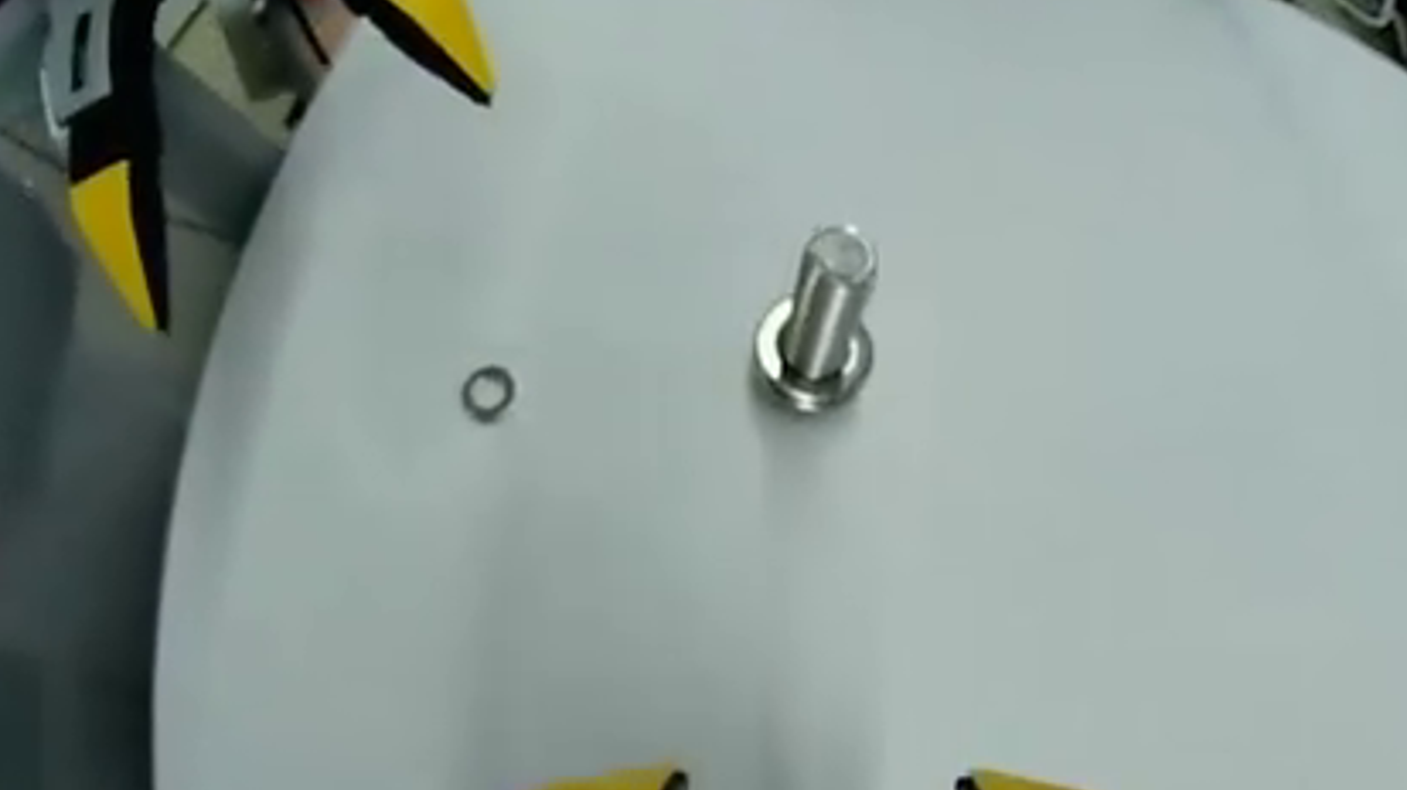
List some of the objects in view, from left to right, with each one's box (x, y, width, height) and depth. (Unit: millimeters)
- small metal ring: [460, 364, 58, 58]; 217 mm
- silver metal bolt: [753, 228, 126, 184]; 196 mm
- small metal ring: [753, 296, 119, 119]; 214 mm

